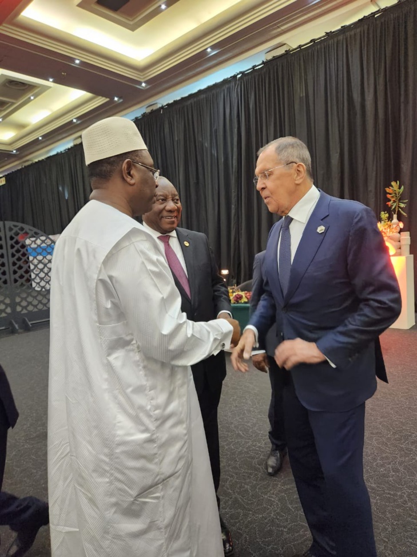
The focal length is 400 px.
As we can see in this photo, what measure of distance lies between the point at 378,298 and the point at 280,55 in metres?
5.75

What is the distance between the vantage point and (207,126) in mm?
7102

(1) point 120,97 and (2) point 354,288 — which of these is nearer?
(2) point 354,288

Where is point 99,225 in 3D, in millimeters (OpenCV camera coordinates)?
(-295, -143, 1075)

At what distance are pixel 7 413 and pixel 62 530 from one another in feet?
1.54

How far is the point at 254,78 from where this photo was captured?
6.25 meters

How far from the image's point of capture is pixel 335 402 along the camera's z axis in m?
1.23

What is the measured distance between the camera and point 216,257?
738 cm

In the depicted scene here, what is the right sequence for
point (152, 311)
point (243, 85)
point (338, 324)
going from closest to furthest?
point (152, 311) → point (338, 324) → point (243, 85)

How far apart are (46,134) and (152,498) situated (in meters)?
10.2

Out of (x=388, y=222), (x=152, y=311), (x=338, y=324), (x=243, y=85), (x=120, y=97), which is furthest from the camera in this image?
(x=120, y=97)

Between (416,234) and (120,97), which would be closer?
(416,234)

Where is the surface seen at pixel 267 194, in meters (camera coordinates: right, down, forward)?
(0.21, -0.30, 1.43)

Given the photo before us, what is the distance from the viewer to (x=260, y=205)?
6.45 meters

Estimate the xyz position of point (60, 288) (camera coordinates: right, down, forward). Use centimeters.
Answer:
(-43, 3, 116)

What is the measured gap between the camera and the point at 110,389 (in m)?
1.05

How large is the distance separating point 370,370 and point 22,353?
4564 mm

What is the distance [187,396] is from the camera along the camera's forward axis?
1.19m

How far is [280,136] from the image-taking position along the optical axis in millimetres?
6062

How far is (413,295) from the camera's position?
475cm

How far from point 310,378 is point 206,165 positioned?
644 cm

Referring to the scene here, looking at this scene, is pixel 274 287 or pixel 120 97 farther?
pixel 120 97

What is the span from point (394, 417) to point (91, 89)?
23.3 ft
